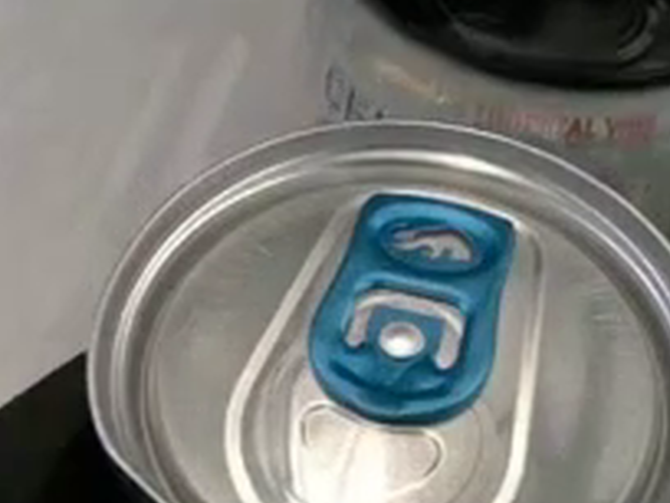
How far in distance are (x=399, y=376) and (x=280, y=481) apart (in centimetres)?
1.3

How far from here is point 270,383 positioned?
9.0 cm

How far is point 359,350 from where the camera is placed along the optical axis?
0.298 ft

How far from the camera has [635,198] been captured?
5.10 inches

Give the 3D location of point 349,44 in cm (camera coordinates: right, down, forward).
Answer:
(0.1, -2.4, 12.4)

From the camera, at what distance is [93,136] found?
379 mm

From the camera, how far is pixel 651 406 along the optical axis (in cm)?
9.1

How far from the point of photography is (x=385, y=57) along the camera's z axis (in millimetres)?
121

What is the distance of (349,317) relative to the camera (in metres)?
0.093

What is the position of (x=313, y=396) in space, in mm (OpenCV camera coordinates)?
(-2, 12, 89)

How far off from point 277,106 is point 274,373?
316 mm

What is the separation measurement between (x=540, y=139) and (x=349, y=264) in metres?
0.033

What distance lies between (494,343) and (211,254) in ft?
0.087

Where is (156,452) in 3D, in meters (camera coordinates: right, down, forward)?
(-0.015, 0.016, 0.086)

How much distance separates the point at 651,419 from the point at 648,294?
0.040 feet

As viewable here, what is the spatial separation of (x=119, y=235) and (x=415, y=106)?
0.247 metres

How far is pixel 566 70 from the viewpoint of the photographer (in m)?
0.116

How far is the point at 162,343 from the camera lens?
9.2 centimetres
